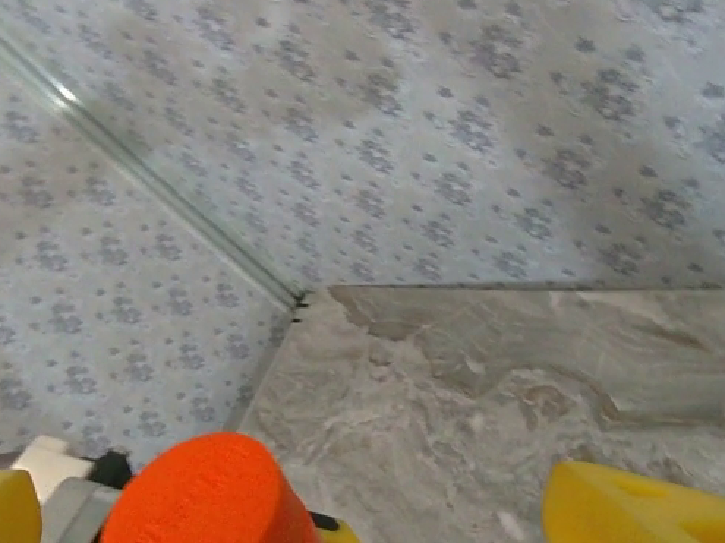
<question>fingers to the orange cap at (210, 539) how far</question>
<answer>Something like 2.1 in.</answer>
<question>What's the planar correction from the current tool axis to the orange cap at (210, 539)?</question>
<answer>Shift 0.7 in left and 1.6 in down.</answer>
